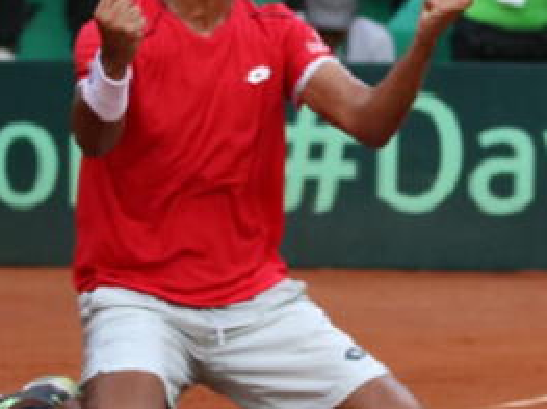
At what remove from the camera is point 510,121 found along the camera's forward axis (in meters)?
13.0

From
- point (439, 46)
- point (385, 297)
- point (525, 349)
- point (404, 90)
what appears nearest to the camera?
point (404, 90)

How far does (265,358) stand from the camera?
23.2ft

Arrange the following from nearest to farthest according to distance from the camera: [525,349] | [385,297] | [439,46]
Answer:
1. [525,349]
2. [385,297]
3. [439,46]

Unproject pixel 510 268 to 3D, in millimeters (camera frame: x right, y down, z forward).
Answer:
(1104, 300, 13028)

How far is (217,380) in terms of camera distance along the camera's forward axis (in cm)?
716

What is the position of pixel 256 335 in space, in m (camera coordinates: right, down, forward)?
(-0.04, 0.33, 7.09)

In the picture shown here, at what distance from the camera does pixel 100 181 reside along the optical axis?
706 centimetres

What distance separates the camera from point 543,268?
1305cm

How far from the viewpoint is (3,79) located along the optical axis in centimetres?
1322

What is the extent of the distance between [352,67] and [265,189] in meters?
5.67

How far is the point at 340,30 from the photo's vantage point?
14368 mm

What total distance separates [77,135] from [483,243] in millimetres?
6368

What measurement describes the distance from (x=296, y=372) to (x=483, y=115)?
19.9 feet

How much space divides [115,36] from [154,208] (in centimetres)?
66

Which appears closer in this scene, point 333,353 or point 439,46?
point 333,353

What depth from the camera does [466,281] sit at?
12697 mm

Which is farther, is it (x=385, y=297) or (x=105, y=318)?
(x=385, y=297)

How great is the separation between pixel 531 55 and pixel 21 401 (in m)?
7.22

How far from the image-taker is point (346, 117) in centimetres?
695

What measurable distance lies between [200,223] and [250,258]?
181 millimetres

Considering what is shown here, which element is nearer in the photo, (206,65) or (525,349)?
(206,65)

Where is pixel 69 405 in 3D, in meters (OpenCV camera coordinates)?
(-0.51, 0.51, 7.01)
